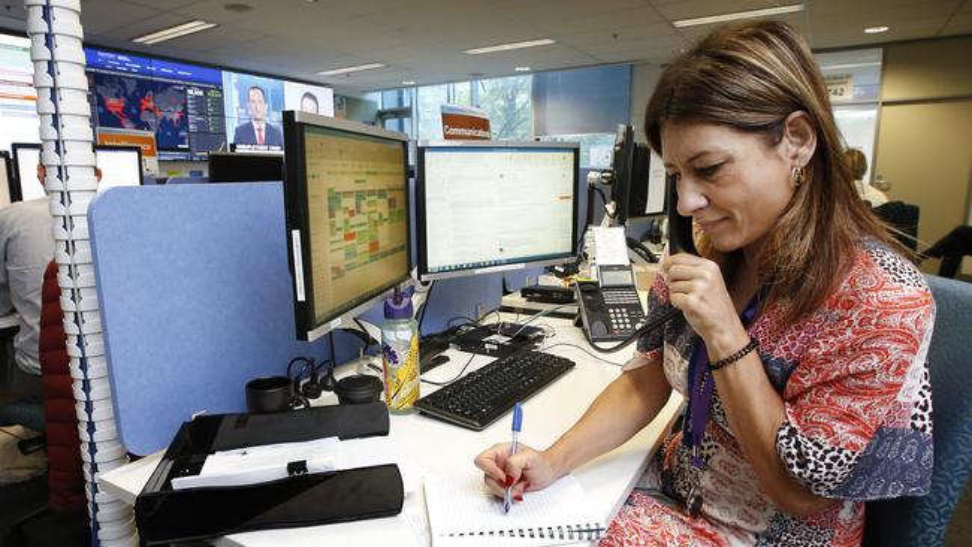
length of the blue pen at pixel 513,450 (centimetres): 14
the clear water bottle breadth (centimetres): 6
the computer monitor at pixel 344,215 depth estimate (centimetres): 107
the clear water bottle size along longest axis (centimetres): 19
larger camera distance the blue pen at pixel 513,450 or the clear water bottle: clear water bottle
